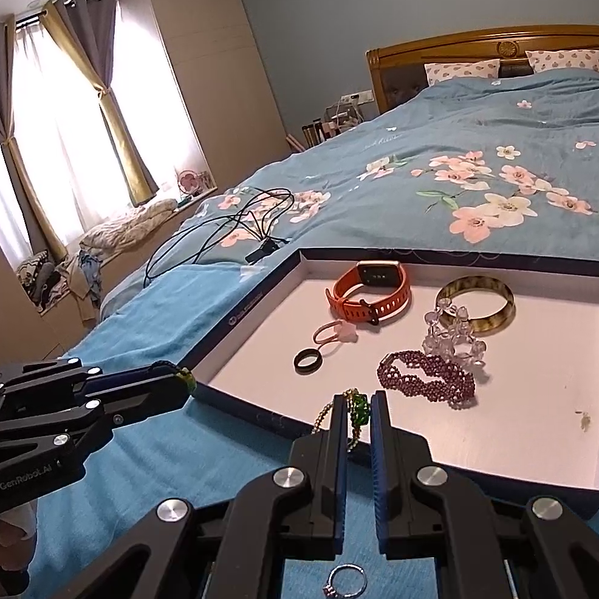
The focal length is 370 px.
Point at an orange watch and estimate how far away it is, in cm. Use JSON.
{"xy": [369, 273], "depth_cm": 33.3}
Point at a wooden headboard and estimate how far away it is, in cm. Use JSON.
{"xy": [392, 87], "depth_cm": 202.6}
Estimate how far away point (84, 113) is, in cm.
170.5
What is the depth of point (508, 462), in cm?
17.4
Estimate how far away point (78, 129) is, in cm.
170.9
